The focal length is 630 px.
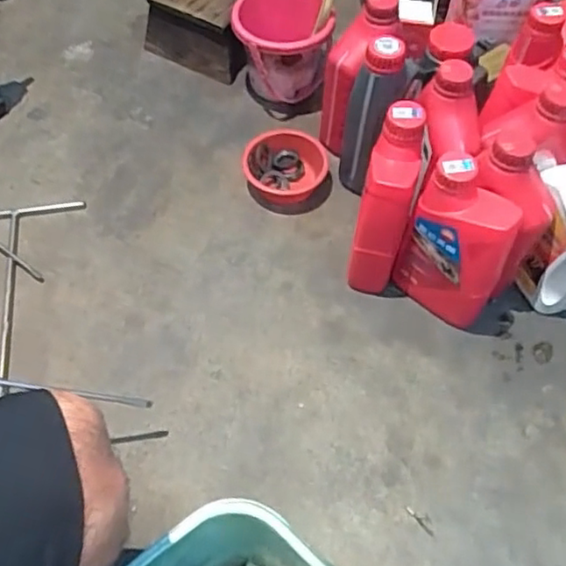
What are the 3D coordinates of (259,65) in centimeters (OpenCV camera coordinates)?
(-3.5, -32.7, 92.3)

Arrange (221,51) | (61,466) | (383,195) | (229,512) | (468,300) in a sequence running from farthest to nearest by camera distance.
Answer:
(221,51)
(468,300)
(383,195)
(229,512)
(61,466)

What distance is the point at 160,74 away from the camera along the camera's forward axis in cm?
103.4

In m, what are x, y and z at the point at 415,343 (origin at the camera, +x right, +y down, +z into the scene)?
(0.163, 0.074, 0.790)

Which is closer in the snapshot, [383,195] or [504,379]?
[383,195]

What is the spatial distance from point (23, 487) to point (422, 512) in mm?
465

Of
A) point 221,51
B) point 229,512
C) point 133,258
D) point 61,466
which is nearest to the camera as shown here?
point 61,466

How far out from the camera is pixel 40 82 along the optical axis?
102.4cm

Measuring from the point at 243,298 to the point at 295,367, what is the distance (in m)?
0.120

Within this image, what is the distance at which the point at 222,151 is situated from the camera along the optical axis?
0.936m

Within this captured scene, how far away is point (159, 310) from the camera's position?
0.812 metres

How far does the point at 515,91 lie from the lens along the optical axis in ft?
2.490

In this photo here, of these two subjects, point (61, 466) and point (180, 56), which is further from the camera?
point (180, 56)

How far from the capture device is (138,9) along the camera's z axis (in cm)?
111.0

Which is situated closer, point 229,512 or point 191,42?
point 229,512

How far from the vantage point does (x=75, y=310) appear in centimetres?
80.4

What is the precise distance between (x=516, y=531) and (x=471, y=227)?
1.047ft

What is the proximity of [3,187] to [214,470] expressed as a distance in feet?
1.715

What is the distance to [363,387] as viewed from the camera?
761mm

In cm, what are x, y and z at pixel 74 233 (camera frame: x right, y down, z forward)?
(-29.4, -7.0, 86.2)

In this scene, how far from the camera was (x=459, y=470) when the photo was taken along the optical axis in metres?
0.710

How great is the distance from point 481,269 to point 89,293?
489mm

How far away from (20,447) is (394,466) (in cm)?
45.6
